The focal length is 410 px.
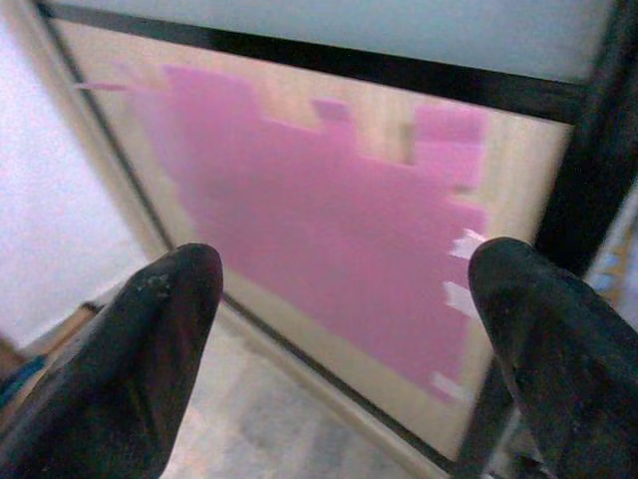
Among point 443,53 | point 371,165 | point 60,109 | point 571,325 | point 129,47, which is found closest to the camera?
point 571,325

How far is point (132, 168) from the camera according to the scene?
2.709ft

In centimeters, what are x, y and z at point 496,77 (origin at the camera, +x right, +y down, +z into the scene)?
(10.0, -9.3, 23.2)

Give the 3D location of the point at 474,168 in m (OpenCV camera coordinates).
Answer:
(0.102, -0.047, 0.273)

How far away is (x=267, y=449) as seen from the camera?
78.4cm

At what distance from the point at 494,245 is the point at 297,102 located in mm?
293

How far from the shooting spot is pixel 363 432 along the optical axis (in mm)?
776

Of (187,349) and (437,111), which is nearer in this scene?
(187,349)

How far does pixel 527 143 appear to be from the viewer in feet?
0.78

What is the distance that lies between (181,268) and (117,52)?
57.8 cm

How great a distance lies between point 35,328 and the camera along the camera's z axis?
94.3cm

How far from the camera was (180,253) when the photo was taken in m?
0.09

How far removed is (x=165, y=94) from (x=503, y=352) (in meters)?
0.53

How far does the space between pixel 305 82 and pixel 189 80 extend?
0.19 m

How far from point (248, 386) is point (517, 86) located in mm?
808

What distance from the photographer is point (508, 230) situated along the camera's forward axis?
0.934 feet

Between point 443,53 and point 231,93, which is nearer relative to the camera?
point 443,53

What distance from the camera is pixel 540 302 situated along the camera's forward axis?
0.07 metres

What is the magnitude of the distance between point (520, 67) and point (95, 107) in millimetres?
756

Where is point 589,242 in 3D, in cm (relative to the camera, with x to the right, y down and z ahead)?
(16.7, 0.3, 25.2)

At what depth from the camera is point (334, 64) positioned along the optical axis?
30.5cm

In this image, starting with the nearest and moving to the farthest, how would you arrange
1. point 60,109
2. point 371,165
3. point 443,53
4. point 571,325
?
point 571,325
point 443,53
point 371,165
point 60,109

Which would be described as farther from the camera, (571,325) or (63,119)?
(63,119)
